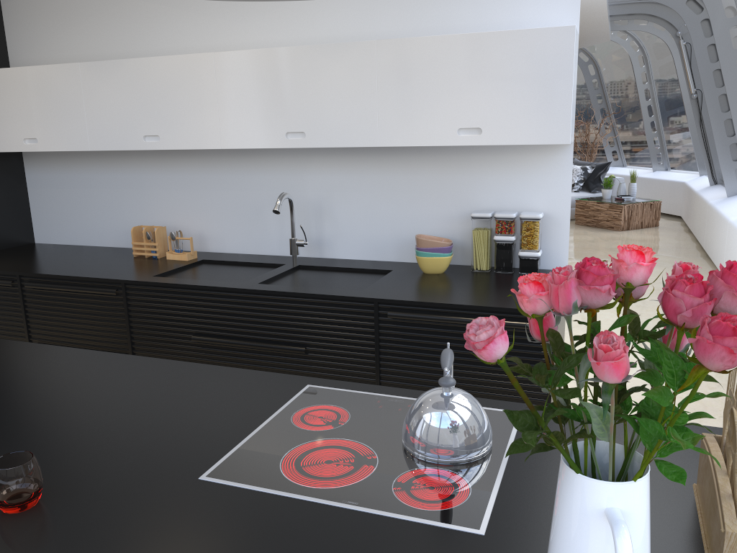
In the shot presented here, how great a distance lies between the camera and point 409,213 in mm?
3625

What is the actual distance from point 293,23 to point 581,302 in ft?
10.6

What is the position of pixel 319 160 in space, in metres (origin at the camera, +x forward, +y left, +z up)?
(3.75, 0.29, 0.68)

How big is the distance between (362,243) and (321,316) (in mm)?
836

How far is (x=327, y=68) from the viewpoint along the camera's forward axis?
3.25 m

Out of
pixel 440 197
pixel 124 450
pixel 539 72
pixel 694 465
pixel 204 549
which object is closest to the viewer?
pixel 204 549

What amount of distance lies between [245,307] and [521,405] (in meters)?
1.77

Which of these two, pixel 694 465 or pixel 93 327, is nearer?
pixel 694 465

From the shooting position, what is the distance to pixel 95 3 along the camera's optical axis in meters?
4.05

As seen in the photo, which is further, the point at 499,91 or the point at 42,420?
the point at 499,91

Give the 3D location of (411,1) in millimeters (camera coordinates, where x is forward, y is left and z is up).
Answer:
(3367, -226, 1448)

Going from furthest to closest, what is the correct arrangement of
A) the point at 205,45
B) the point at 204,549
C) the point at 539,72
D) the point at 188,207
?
1. the point at 188,207
2. the point at 205,45
3. the point at 539,72
4. the point at 204,549

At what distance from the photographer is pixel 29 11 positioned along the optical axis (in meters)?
4.24

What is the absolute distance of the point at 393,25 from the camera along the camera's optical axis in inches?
135

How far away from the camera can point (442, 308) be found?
2.83 metres

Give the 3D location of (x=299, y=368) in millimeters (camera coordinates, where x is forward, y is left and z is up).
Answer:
(3160, 344, -454)

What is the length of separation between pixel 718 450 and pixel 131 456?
128 cm

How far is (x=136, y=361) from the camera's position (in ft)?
7.15

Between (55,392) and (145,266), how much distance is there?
188 centimetres

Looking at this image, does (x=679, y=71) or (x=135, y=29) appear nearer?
(x=135, y=29)

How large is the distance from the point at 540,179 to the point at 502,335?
2.73 m

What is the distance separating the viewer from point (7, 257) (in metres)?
4.13

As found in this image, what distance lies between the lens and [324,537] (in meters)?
1.21
